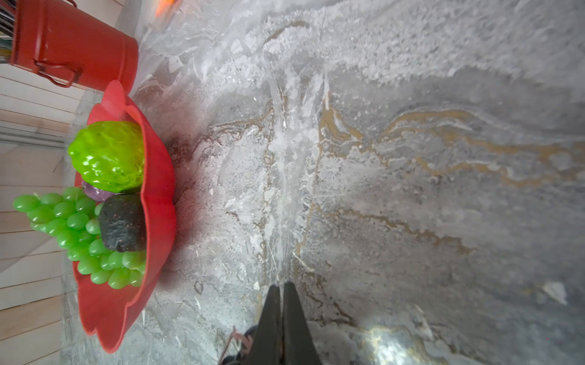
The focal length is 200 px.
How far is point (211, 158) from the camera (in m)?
0.190
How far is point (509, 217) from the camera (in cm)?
7.8
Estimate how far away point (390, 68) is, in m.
0.106
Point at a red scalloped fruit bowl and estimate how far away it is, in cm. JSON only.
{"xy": [110, 308], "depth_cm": 23.1}
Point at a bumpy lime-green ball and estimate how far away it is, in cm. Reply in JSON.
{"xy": [106, 148], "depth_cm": 19.5}
